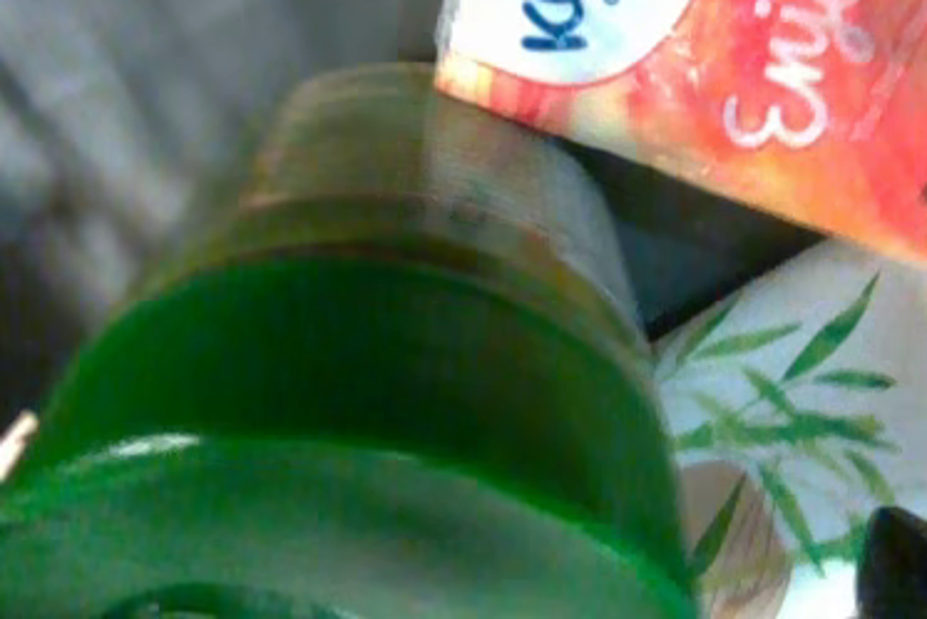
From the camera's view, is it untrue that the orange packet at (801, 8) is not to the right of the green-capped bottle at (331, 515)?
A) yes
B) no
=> A) yes
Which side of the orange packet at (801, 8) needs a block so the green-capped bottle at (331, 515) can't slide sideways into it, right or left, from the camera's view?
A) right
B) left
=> B) left
